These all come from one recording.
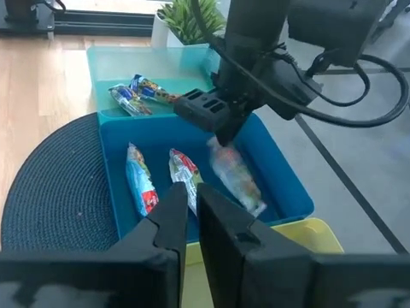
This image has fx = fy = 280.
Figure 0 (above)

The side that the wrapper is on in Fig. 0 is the left.
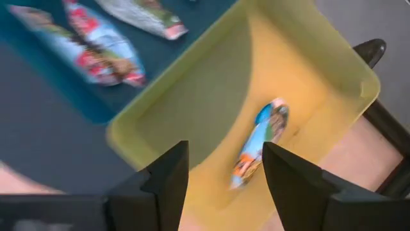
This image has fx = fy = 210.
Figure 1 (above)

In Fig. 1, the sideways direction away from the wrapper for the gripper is left.
